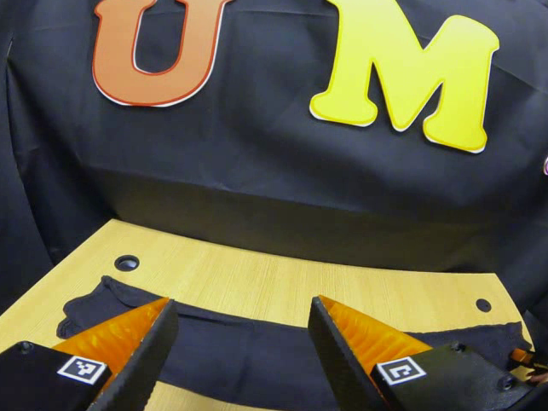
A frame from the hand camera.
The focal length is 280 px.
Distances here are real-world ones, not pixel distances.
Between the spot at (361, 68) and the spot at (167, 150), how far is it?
roughly 15.3 inches
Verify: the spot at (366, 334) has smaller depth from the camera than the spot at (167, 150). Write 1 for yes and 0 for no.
1
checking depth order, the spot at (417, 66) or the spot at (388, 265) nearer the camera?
the spot at (417, 66)
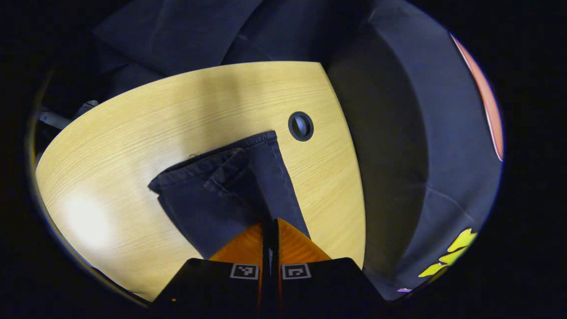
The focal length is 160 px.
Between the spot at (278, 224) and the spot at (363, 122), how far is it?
roughly 11.2 inches
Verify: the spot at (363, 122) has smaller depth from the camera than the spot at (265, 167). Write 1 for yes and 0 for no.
0
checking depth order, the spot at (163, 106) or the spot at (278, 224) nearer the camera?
the spot at (278, 224)
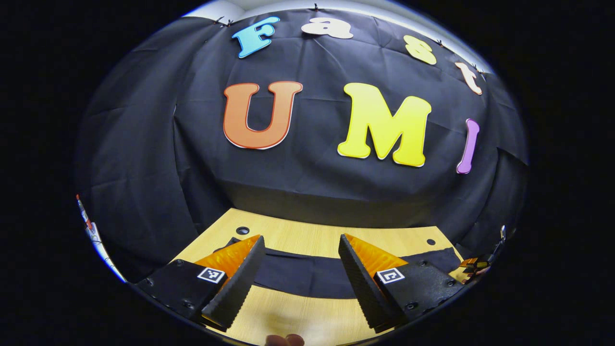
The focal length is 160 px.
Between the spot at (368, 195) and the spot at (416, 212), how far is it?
roughly 11.4 inches
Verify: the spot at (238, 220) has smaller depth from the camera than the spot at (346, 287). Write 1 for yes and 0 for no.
0
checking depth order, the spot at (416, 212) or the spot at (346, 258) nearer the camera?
the spot at (346, 258)
